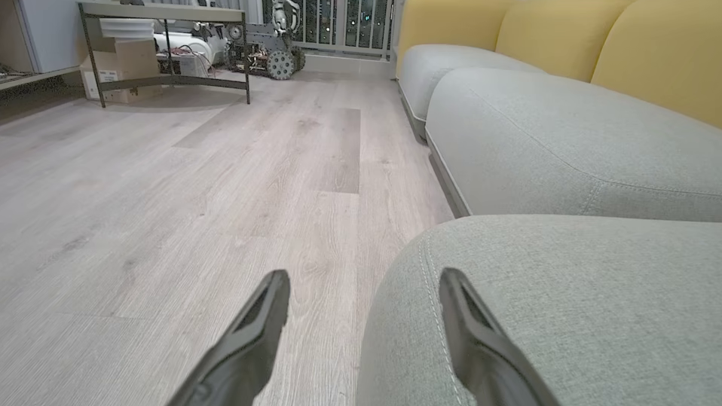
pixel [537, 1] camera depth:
209 centimetres
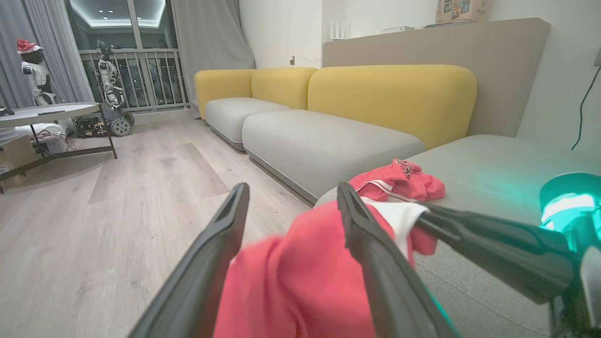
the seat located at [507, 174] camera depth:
65 centimetres
